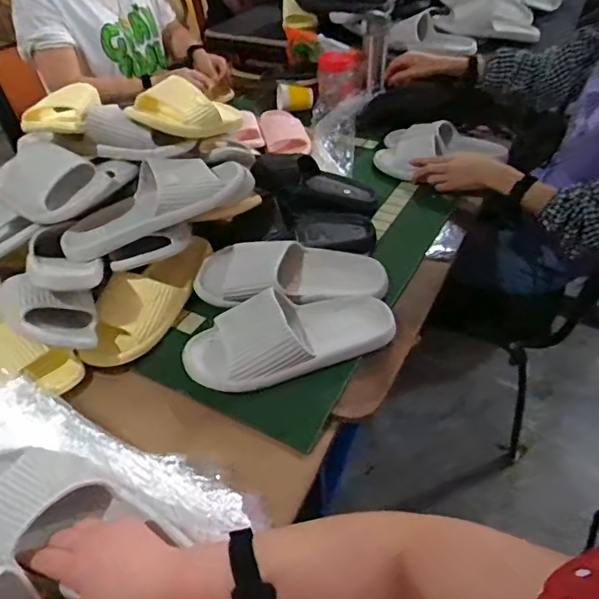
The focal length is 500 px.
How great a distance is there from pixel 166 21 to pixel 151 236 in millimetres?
1191

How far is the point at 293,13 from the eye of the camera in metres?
1.524

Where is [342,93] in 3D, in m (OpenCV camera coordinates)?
(0.117, -0.558, 1.347)

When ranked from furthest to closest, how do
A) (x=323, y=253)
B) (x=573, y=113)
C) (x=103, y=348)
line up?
(x=573, y=113) > (x=323, y=253) > (x=103, y=348)

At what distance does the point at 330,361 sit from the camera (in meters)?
0.713

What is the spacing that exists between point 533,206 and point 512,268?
289 millimetres

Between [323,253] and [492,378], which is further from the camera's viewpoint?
[492,378]

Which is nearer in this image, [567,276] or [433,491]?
[567,276]

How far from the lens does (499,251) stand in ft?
3.804

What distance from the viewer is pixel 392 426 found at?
1.531 metres

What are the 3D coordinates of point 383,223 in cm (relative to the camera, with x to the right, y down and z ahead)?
(16.2, -14.8, 97.0)

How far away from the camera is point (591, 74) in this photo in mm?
1019

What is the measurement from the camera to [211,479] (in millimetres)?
564

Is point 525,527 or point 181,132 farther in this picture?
point 525,527

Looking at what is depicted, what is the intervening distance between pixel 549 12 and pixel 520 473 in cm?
158.3

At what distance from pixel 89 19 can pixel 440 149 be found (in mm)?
1002

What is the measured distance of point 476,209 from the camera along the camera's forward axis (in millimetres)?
1054

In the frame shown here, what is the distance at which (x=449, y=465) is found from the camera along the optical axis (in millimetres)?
1477

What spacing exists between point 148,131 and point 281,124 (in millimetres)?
523

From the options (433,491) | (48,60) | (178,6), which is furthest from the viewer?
(178,6)

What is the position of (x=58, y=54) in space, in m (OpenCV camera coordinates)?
(-0.622, -0.632, 1.294)

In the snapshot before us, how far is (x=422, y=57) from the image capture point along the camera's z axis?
1.285m

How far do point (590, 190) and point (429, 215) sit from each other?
1.046ft
